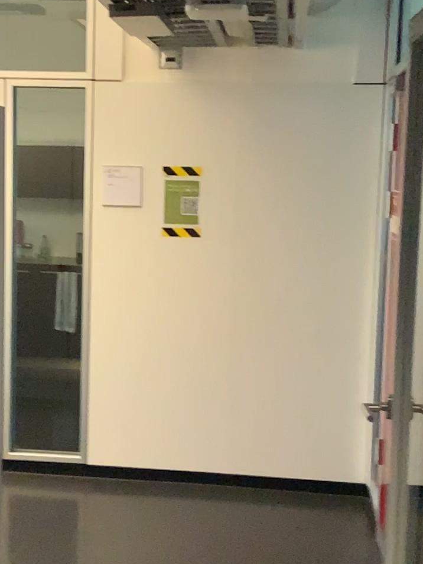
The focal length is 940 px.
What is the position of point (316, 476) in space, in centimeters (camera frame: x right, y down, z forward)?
(55, 101, 496)

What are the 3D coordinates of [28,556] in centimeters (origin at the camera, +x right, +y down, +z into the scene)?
(-79, 118, 404)

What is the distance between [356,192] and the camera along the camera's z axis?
15.9 ft

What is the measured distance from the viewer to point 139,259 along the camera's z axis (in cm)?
497

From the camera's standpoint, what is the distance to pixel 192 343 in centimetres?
500

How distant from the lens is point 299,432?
16.3 ft

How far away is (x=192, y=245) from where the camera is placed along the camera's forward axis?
494 cm

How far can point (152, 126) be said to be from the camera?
4.89 m

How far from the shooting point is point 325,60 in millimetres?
4779

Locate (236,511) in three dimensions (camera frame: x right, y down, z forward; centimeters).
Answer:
(12, 113, 469)

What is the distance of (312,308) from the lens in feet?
16.2

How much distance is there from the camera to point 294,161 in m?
4.86
